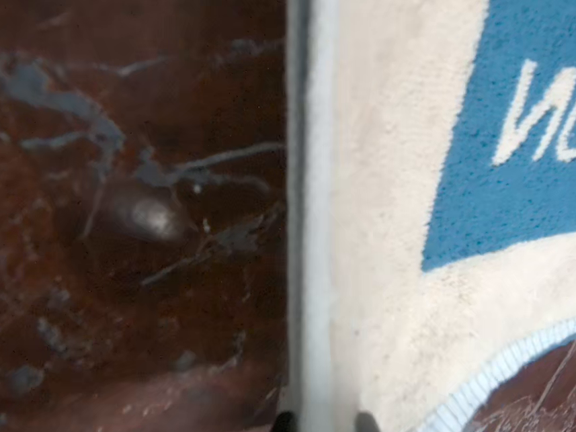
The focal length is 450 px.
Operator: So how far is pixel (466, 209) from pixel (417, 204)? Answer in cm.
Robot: 1.7 cm
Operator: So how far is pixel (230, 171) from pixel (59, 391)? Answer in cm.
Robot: 5.1 cm
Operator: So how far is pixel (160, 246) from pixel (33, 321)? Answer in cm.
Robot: 2.4 cm
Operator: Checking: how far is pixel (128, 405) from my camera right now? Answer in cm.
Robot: 10.4 cm
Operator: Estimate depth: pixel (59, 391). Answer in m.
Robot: 0.094 m
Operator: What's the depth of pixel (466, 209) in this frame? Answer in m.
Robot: 0.114 m
